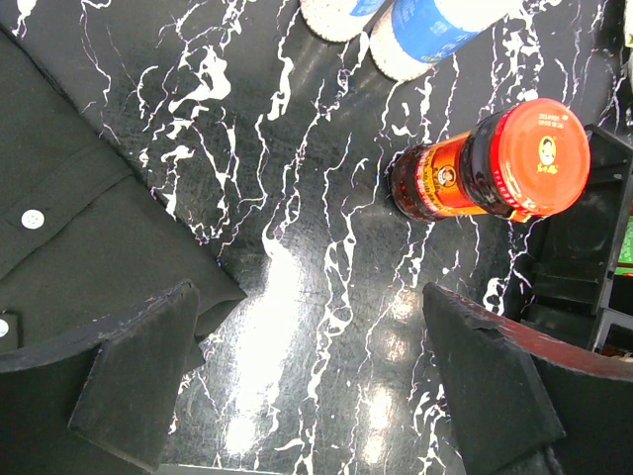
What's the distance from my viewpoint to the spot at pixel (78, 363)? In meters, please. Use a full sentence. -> From the viewpoint of this photo, the spot at pixel (78, 363) is 0.072 m away.
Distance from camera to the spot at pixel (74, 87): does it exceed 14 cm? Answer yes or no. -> Yes.
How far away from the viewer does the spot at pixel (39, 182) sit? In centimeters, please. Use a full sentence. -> The distance from the camera to the spot at pixel (39, 182) is 23.1 cm.
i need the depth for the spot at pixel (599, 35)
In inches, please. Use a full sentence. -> From the viewpoint of this photo, the spot at pixel (599, 35) is 15.9 in away.
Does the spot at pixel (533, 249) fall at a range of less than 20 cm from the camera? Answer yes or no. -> No.
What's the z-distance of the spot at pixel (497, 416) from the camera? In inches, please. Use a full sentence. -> The camera sees the spot at pixel (497, 416) at a depth of 3.6 in.
